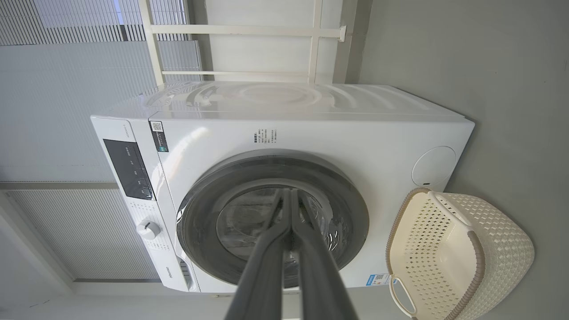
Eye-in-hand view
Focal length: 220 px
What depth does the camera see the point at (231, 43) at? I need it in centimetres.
Roughly 98.4 centimetres from the viewpoint.
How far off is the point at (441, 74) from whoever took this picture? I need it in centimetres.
That's 53.8 centimetres.
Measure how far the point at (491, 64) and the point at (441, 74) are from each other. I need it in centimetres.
Estimated: 13.4 centimetres.
